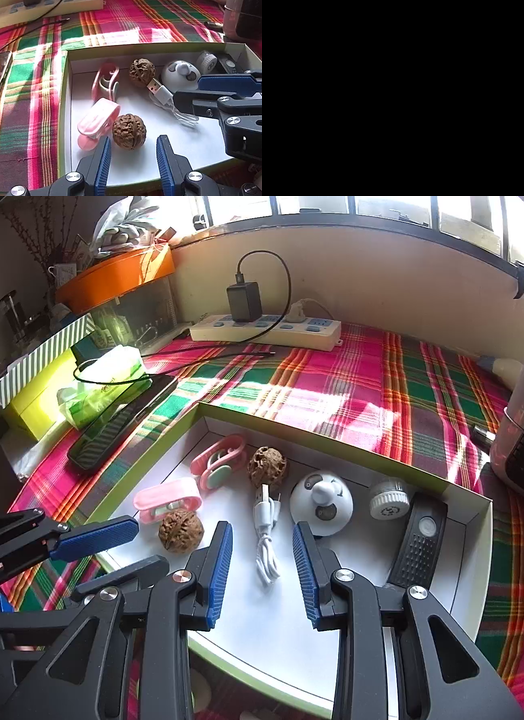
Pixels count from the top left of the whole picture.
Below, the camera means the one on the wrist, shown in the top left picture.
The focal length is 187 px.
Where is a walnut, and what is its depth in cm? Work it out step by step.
Position in the image: (129, 131)
Endpoints: (129, 113), (129, 150)
Apparent size = 150 − 113 = 37 px
Physical size ≈ 2.9 cm
Depth = focal length × physical size / apparent size = 187 × 2.9 / 37 = 14.7 cm
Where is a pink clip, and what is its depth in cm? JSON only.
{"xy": [97, 119], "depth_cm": 14.3}
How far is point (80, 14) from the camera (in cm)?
32.9
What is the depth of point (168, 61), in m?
0.22
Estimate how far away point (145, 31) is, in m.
0.29
